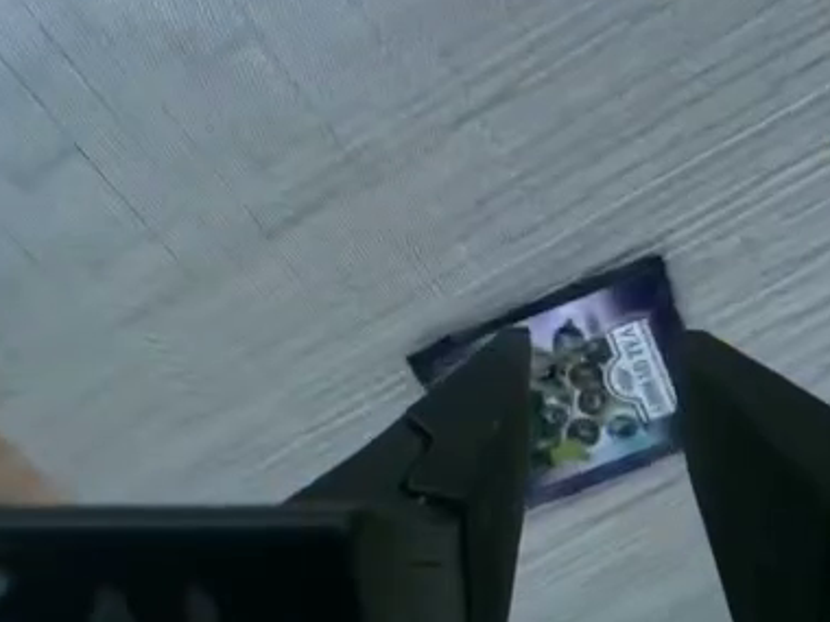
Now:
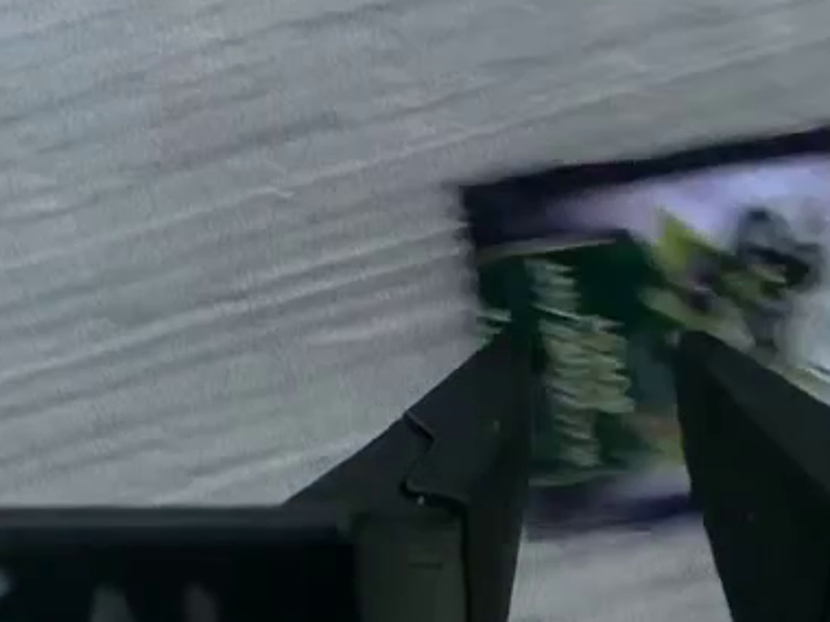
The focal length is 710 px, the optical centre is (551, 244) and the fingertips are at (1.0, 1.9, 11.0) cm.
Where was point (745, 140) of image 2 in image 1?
[550, 293]
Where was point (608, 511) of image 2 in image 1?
[542, 495]
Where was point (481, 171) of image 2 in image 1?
[413, 344]
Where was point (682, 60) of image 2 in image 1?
[503, 261]
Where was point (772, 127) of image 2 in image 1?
[562, 282]
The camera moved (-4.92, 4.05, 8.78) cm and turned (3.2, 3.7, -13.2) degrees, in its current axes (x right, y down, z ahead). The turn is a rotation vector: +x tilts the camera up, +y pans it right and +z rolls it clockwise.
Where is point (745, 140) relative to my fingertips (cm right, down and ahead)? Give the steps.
In image 1: (550, 293)
Lens distortion: small
With the camera's turn undone = (550, 293) rotated by (-3.2, -3.7, 13.2) degrees = (489, 326)
Disparity in x = 489 - 745 = -256 px
Pixels from centre = 489 - 551 = -62 px
Depth = (focal length * move right - pixels from centre * move ahead) / disparity = (710 * (-4.92) - (-62) * 8.78) / (-256) = (-3493.2 - (-544.36)) / (-256) = -2948.84 / (-256) = 11.5 cm
Right of the camera = (x - centre x) * depth / focal length = (745 - 551) * 11.5 / 710 = 3.1 cm
Down from the camera = (y - centre y) * depth / focal length = (140 - 244) * 11.5 / 710 = -1.7 cm
From the fingertips = (right, down, depth) - fingertips = (3.1, -1.7, 11.5) - (1.0, 1.9, 11.0) = (2.1, -3.6, 0.5) cm
Would the fingertips close on that exact spot? no
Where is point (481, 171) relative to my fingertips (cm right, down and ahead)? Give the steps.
In image 1: (413, 344)
Lens distortion: small
With the camera's turn undone = (413, 344) rotated by (-3.2, -3.7, 13.2) degrees = (339, 346)
Disparity in y = 346 - 171 = 175 px
Pixels from centre = 346 - 244 = 102 px
Depth = (focal length * move down - pixels from centre * move ahead) / disparity = (710 * 4.05 - 102 * 8.78) / 175 = (2875.5 - 895.56) / 175 = 1979.94 / 175 = 11.3 cm
Right of the camera = (x - centre x) * depth / focal length = (481 - 551) * 11.3 / 710 = -1.1 cm
Down from the camera = (y - centre y) * depth / focal length = (171 - 244) * 11.3 / 710 = -1.2 cm
From the fingertips = (right, down, depth) - fingertips = (-1.1, -1.2, 11.3) - (1.0, 1.9, 11.0) = (-2.1, -3.1, 0.3) cm
Would the fingertips close on that exact spot? no
